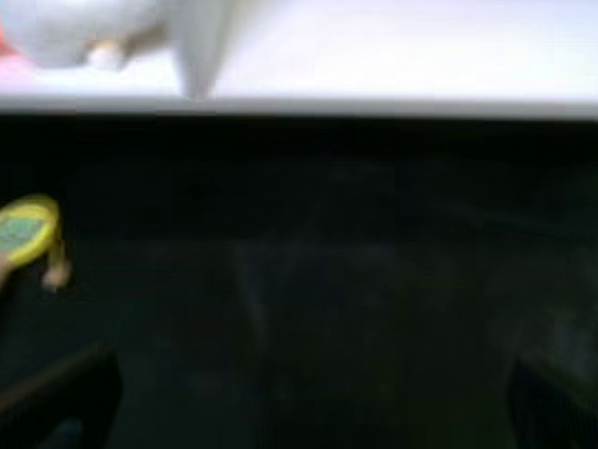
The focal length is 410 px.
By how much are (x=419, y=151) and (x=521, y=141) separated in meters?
0.093

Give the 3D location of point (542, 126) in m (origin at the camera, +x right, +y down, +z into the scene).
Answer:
(0.222, -0.089, 0.363)

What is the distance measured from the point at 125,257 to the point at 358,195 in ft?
0.588

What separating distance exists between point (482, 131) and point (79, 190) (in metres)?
0.348

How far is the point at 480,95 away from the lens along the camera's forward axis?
0.233 m

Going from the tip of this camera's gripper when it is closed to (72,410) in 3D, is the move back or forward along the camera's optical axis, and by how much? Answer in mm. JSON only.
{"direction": "back", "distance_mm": 20}

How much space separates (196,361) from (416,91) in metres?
0.206

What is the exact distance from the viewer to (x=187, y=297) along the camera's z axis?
0.275m

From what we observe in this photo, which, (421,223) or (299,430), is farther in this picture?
(421,223)

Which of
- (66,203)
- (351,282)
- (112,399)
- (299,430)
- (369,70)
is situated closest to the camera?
(112,399)

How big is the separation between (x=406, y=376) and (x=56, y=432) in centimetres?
20.2

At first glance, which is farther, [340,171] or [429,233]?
[340,171]

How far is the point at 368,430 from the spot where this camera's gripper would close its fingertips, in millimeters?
150

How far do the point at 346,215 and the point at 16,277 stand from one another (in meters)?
0.237

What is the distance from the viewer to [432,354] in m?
0.245

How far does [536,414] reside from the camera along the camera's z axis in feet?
0.265

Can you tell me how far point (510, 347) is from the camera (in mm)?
247

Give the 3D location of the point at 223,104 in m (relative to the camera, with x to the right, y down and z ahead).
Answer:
(-0.043, -0.069, 0.237)

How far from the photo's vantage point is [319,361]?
24.5 cm

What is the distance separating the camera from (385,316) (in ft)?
0.861

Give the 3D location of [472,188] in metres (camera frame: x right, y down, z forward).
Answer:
(0.140, -0.028, 0.323)

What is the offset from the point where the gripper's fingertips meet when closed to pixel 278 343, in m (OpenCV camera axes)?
(-0.016, 0.042, 0.154)

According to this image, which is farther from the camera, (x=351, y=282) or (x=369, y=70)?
(x=351, y=282)

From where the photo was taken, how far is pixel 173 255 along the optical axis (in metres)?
0.295

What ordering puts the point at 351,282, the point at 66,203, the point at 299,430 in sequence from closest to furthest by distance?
the point at 299,430 → the point at 351,282 → the point at 66,203

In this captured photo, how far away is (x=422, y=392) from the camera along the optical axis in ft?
0.760

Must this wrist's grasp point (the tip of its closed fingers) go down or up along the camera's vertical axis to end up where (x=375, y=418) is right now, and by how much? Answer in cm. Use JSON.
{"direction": "down", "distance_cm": 7.6}
